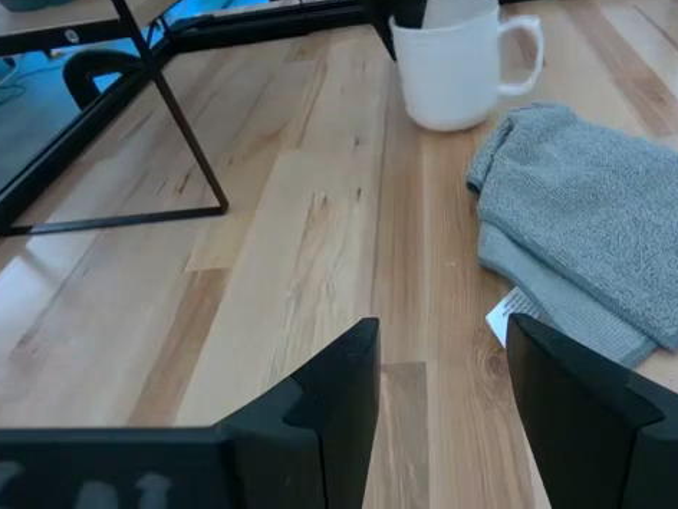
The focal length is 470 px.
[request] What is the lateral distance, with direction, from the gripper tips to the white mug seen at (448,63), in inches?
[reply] 1.0 inches to the right
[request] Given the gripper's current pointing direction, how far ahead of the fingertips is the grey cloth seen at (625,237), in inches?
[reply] 6.6 inches
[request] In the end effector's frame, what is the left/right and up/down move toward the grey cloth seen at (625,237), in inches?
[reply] 4.9 inches to the right, then 1.2 inches down
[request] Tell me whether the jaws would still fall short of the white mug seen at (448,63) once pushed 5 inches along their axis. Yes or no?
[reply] yes
